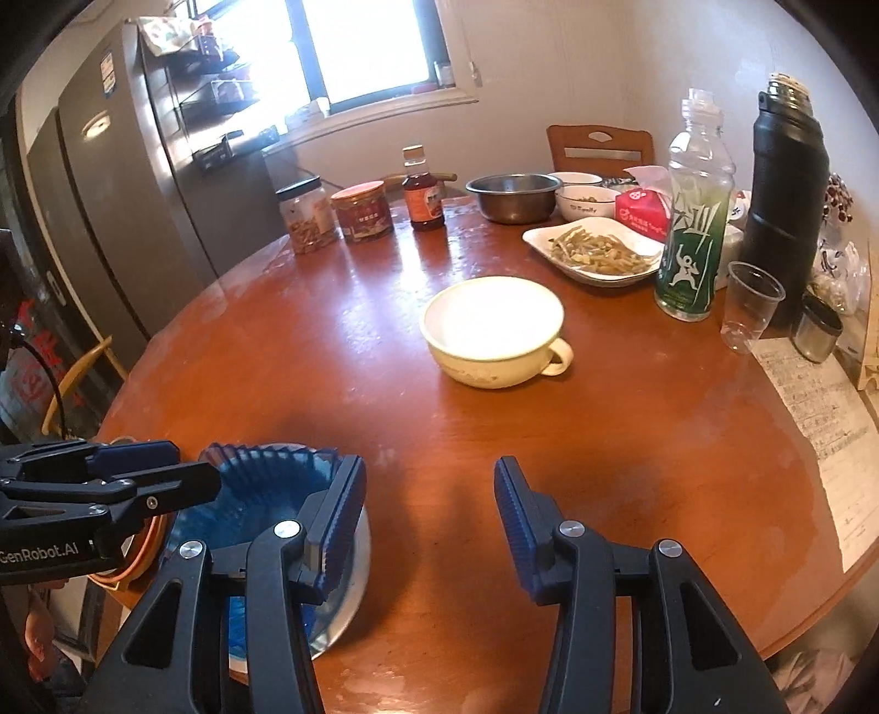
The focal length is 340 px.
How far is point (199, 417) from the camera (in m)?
0.308
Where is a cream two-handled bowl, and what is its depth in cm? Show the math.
Pixel: (489, 333)
Endpoints: (428, 347), (563, 315)
Apparent size = sqrt((563 - 428)^2 + (347 - 315)^2) = 139 px
True size ≈ 10.4 cm
Depth = focal length * true size / apparent size = 340 * 10.4 / 139 = 25.4 cm
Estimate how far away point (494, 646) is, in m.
0.133
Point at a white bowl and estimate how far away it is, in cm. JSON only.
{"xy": [581, 204], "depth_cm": 41.4}
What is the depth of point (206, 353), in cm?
40.4
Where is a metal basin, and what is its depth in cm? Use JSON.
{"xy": [514, 199], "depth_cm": 46.8}
